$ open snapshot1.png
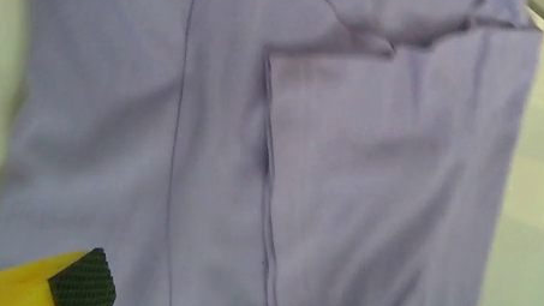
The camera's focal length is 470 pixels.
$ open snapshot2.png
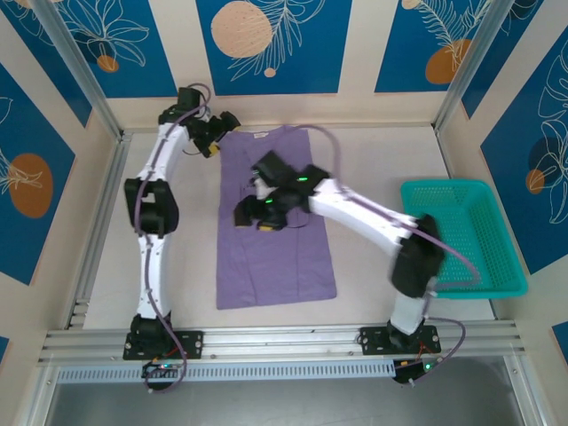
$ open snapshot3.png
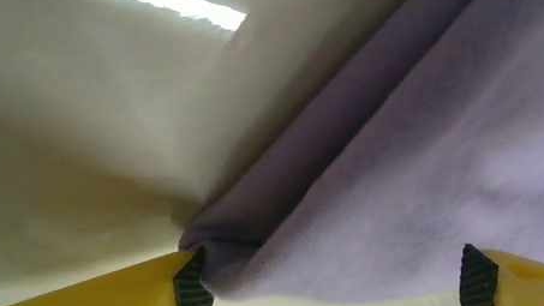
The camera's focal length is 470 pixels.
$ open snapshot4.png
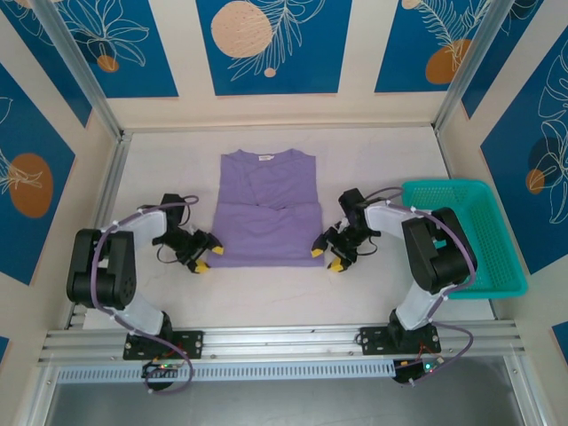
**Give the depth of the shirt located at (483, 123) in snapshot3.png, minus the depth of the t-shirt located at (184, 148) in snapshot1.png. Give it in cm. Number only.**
-8.4

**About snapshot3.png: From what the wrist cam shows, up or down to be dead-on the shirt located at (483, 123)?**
up

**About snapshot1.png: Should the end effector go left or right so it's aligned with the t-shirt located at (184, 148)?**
left

